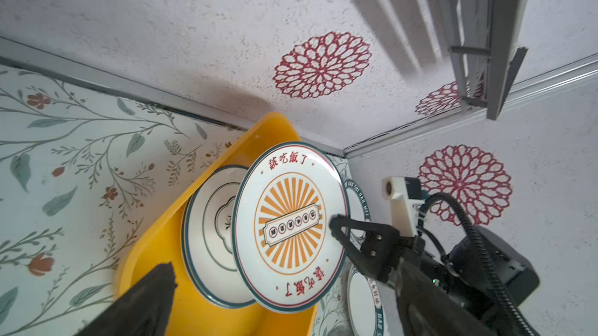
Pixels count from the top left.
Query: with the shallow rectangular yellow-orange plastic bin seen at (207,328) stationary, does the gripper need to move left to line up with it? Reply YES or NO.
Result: YES
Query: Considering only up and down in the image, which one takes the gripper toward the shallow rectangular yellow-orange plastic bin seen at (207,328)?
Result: down
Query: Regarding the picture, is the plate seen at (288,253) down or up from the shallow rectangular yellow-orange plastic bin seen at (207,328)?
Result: up
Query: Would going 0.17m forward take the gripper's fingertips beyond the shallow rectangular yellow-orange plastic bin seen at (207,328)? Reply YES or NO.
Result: YES
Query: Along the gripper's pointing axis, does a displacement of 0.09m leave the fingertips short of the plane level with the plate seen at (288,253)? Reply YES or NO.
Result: YES
